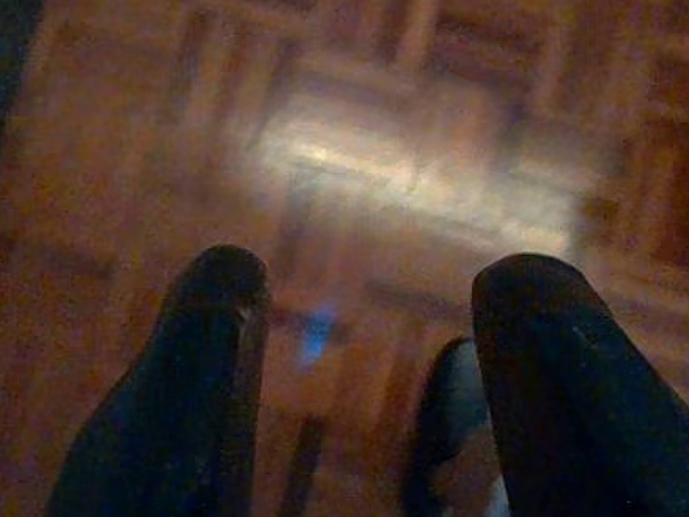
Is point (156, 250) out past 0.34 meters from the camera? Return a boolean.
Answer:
true
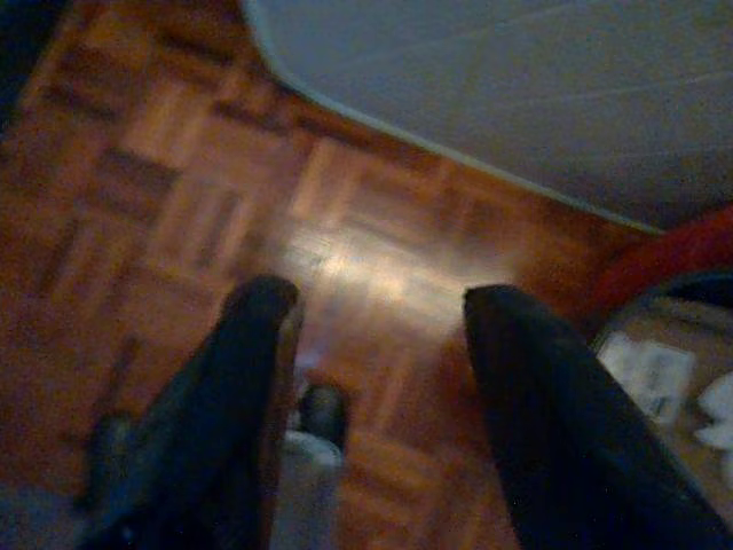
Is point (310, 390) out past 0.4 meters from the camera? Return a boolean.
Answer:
true
